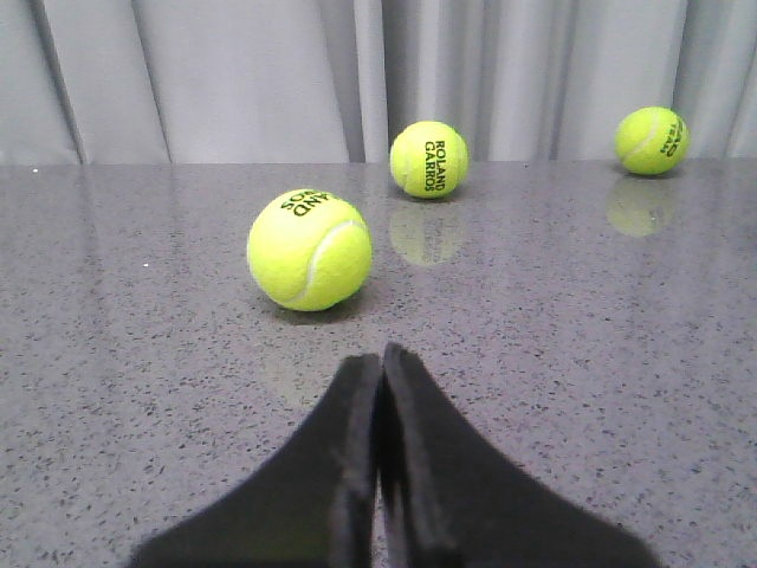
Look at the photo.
### Could you tell me the width of the tennis ball seen at (x=309, y=243), in inches? Reply in plain English.
Close to 2.6 inches.

### What is the depth value of the tennis ball seen at (x=309, y=243), in inches? Reply in plain English.
11.7 inches or so.

